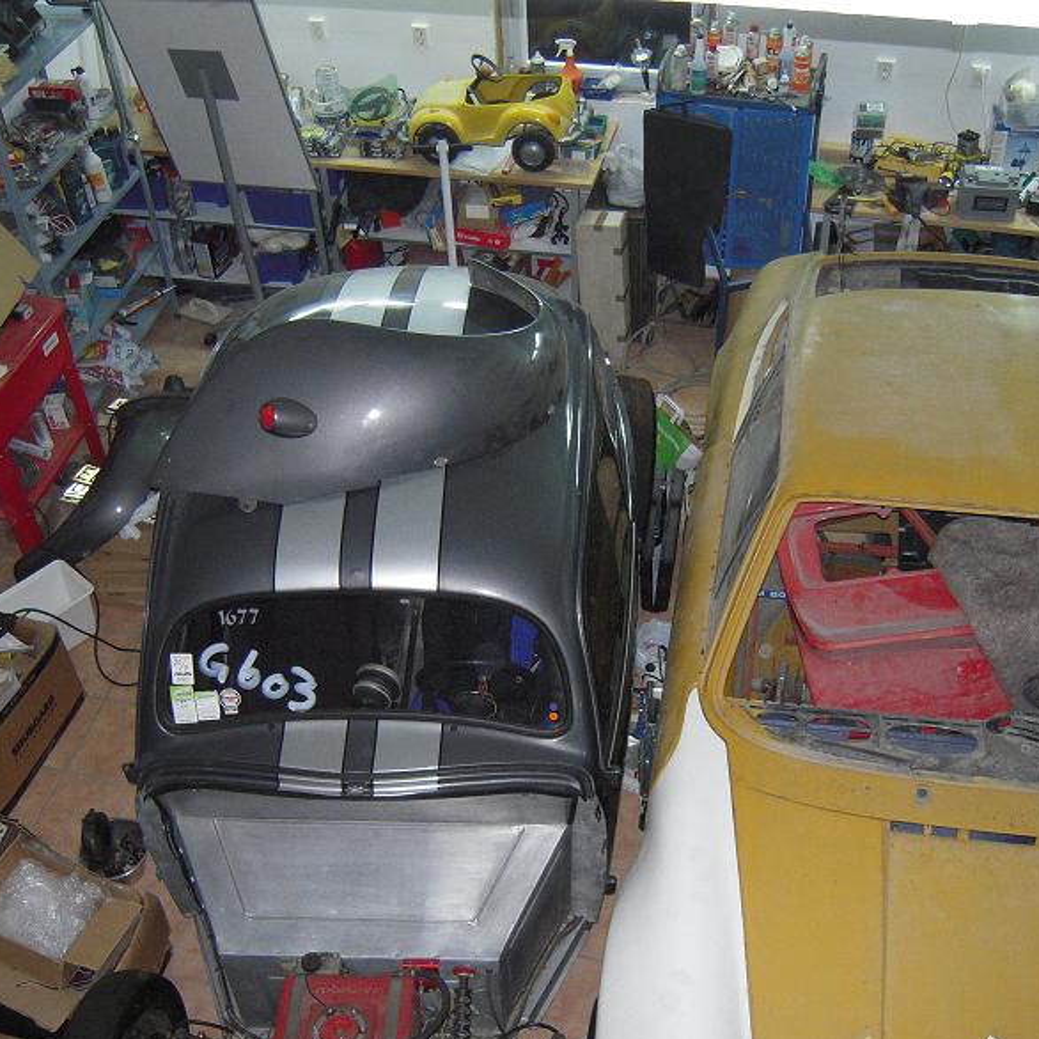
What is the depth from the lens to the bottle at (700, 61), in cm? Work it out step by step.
Opposite edges: (699, 35), (699, 94)
True span parallel to the image plane ≈ 25.2 cm
Apparent span = 94 − 35 = 59 px
Focal length ≈ 1310 px
Distance from the camera = focal length × true span / apparent span = 1310 × 25.2 / 59 = 559.5 cm
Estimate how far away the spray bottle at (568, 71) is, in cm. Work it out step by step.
Opposite edges: (563, 38), (576, 96)
True span parallel to the image plane ≈ 26.8 cm
Apparent span = √((576 − 563)² + (96 − 38)²) = 59 px
Distance from the camera = focal length × true span / apparent span = 1310 × 26.8 / 59 = 595.1 cm
